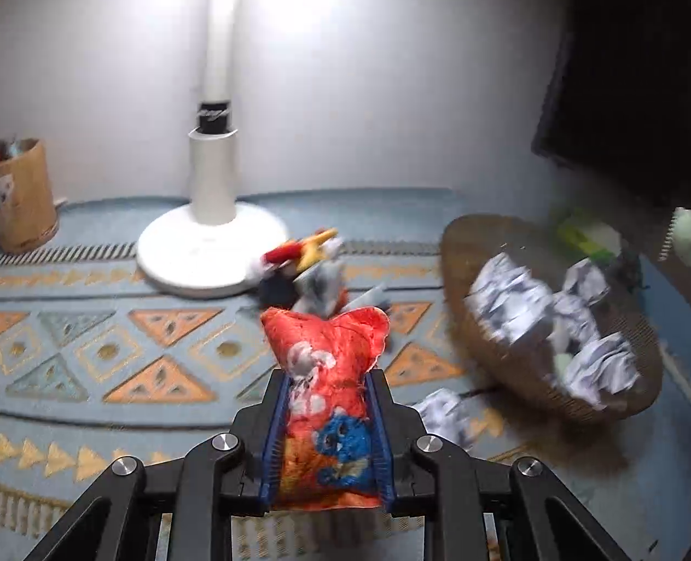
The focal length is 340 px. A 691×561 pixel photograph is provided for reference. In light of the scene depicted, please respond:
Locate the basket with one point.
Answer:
[472, 310]

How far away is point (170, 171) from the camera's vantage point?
36.1cm

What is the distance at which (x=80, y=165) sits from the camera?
1.026 ft

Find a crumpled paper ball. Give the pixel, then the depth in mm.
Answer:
[445, 417], 171 mm

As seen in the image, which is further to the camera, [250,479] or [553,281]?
[553,281]

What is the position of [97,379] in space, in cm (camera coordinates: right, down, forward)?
(-18.3, 7.2, 19.2)

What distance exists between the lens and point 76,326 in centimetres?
22.0

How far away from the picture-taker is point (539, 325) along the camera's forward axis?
187 mm

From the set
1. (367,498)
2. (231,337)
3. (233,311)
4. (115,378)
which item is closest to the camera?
(367,498)

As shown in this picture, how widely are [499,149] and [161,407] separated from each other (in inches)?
20.91

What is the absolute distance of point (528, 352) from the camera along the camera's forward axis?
195mm

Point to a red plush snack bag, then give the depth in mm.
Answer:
(327, 365), 113 mm

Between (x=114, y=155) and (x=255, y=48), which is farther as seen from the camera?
(x=114, y=155)

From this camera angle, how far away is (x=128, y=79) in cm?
27.3

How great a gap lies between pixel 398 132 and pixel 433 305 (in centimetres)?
23.1

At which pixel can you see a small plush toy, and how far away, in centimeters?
(305, 262), 24.7 centimeters

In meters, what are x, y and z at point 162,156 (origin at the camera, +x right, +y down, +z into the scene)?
(-0.220, -0.154, 0.346)

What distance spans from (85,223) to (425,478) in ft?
1.475

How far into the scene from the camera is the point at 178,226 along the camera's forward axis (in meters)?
0.329

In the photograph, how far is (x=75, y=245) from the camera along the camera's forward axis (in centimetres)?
29.7

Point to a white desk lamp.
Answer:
(212, 250)

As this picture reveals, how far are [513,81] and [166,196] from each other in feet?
1.668
